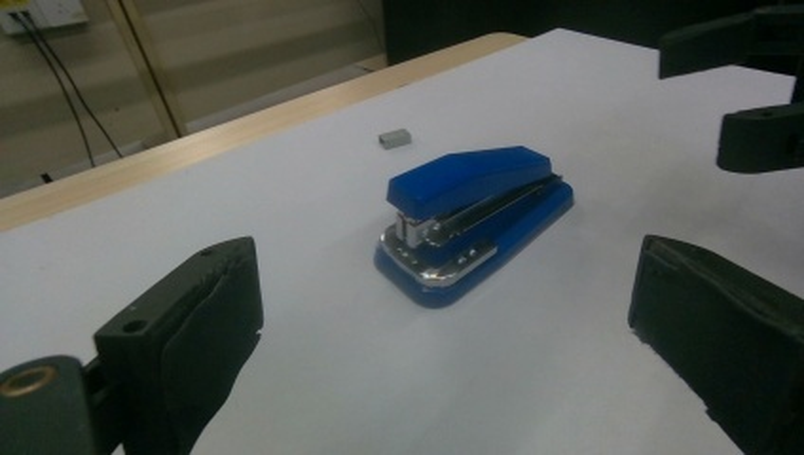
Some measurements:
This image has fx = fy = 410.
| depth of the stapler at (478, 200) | 21 centimeters |
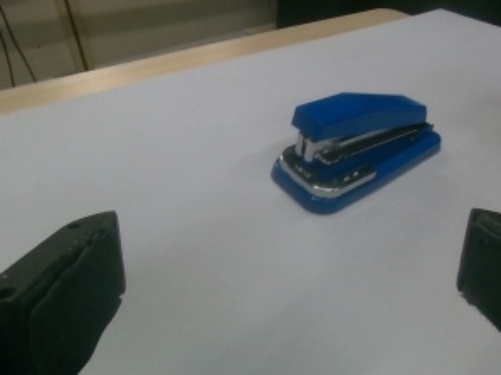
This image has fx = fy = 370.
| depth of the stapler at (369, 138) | 25 centimeters |
